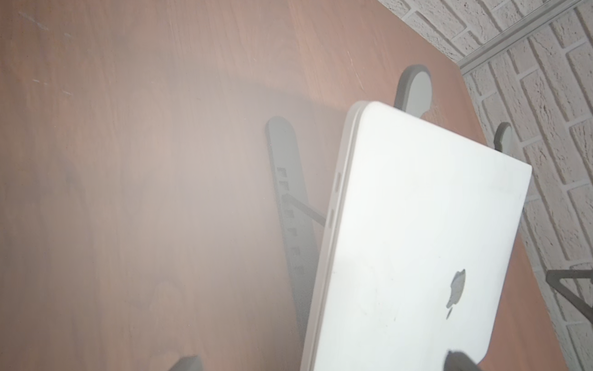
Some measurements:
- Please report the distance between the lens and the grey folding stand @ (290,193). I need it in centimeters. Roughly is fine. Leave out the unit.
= 25
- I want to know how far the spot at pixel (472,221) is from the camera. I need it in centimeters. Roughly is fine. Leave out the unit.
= 23
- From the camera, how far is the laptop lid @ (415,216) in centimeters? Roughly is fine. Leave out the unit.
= 17
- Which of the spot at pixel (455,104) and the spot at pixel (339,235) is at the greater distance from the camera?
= spot at pixel (455,104)
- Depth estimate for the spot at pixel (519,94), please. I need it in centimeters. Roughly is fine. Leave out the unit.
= 69
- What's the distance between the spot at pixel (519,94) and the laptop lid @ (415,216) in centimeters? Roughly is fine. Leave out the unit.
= 73
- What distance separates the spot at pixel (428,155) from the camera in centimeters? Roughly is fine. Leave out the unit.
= 17
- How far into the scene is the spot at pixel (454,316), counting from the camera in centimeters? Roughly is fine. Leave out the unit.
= 24
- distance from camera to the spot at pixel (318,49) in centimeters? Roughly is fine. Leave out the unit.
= 36
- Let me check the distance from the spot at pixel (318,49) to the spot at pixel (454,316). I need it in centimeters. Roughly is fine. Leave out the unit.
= 30
